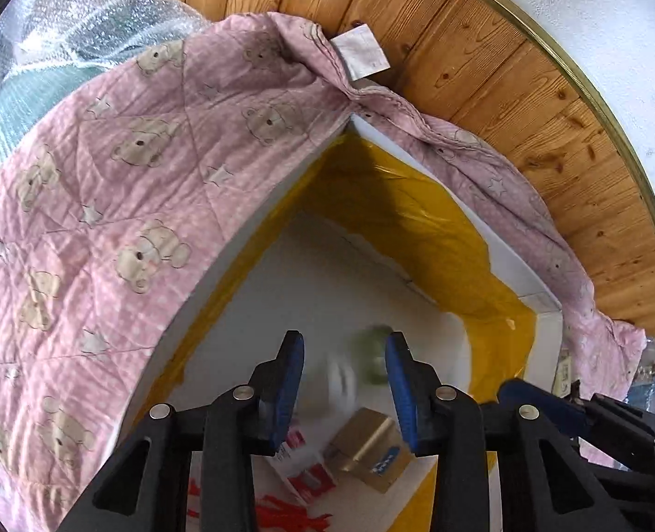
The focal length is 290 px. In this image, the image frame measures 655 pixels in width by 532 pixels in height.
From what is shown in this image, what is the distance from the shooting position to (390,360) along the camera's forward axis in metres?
0.108

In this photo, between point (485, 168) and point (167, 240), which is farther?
point (485, 168)

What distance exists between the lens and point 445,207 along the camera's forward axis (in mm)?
167

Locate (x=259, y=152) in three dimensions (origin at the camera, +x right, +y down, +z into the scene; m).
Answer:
(-0.069, -0.113, 0.263)

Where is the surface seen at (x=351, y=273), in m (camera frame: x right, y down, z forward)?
(0.021, 0.007, 0.251)

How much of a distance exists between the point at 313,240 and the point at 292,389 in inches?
6.54

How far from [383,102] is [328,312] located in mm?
250

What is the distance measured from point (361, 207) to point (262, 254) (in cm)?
8.6

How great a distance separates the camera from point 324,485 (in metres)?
0.176

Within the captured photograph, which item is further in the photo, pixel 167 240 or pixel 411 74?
pixel 411 74

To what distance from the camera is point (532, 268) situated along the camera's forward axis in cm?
33.6

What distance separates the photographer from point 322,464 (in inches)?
7.15

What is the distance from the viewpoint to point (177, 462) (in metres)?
0.057

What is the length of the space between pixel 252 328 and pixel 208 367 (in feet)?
0.149

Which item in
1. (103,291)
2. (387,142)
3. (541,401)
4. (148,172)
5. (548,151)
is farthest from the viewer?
(548,151)

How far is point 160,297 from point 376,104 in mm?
309

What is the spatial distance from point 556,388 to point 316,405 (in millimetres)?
346

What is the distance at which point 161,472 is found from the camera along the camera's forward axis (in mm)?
46

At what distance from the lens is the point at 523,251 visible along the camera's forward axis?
32.7 cm

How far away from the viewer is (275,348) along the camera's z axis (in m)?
0.212

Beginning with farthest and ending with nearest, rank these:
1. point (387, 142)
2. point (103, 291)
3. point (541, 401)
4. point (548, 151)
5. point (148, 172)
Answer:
point (548, 151) > point (148, 172) > point (103, 291) > point (387, 142) > point (541, 401)

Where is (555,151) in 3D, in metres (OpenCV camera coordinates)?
(0.292, -0.149, 0.256)

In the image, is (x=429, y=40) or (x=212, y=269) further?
(x=429, y=40)
